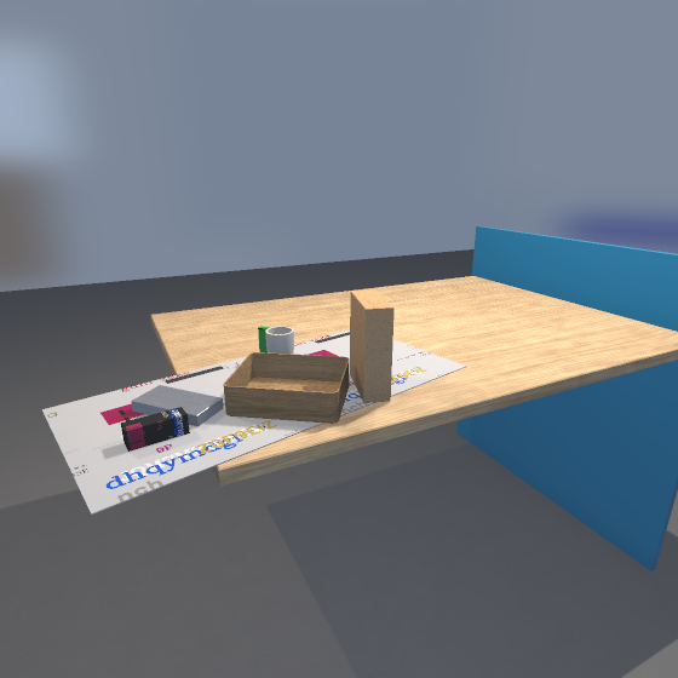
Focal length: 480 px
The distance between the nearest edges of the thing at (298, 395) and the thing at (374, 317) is 1.1 cm.
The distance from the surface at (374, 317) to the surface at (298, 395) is 17.1 cm.
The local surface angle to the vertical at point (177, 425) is 0 degrees.
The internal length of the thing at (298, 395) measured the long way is 18.1 cm.
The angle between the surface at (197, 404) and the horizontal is 1 degree.
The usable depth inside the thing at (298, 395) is 5.0 cm.
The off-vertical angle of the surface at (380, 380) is 0 degrees.
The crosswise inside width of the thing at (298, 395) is 14.7 cm.
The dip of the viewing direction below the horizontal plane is 19 degrees.
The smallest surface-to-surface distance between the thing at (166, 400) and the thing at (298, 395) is 0.9 cm.
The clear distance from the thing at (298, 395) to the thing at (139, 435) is 6.8 cm.
